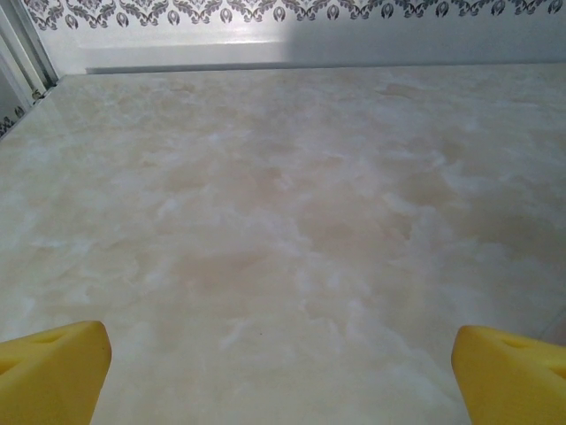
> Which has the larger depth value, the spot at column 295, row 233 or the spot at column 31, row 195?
the spot at column 31, row 195
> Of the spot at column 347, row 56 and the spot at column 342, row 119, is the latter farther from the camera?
no
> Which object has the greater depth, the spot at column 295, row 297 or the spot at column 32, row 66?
the spot at column 32, row 66
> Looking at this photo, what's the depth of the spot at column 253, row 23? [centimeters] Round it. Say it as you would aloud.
thirty-nine centimetres
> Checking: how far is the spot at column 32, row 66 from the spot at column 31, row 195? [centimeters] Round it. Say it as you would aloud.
twenty-five centimetres
